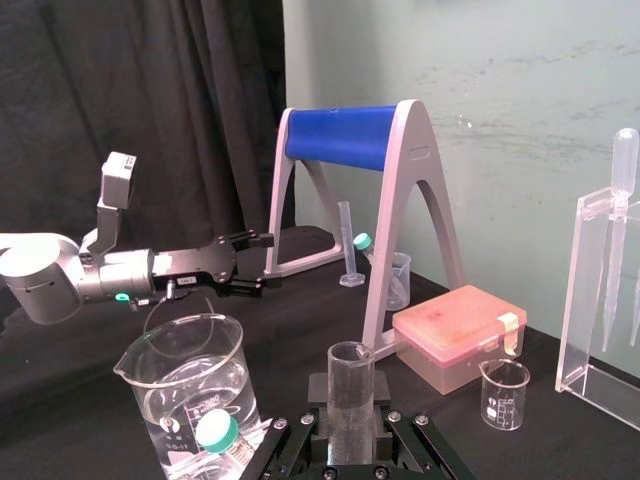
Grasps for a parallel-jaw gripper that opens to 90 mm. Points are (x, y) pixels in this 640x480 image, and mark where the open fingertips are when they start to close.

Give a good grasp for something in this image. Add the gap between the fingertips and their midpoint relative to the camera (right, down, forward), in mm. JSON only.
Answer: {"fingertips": [[466, 392], [541, 406]], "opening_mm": 61, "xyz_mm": [159, 136, 349]}

